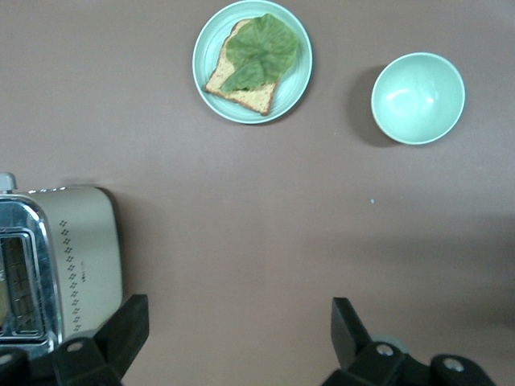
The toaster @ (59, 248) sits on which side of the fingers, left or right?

Left.

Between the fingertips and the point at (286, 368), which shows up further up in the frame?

In the frame, the fingertips appear further up.

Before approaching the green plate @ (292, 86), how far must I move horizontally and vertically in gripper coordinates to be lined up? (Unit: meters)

It's 0.064 m to the right and 0.215 m up in the gripper's frame.

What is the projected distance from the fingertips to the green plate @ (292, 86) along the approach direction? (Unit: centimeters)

38.0 cm.

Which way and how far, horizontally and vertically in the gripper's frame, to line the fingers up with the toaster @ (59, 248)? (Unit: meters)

To line the gripper up with the toaster @ (59, 248) in its own frame, it should move 0.269 m to the left and 0.034 m down.

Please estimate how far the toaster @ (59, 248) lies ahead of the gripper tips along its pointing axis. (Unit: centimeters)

The toaster @ (59, 248) is 26.5 cm ahead.

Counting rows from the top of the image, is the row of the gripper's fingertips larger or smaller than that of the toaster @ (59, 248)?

The row number is larger for the gripper's fingertips.

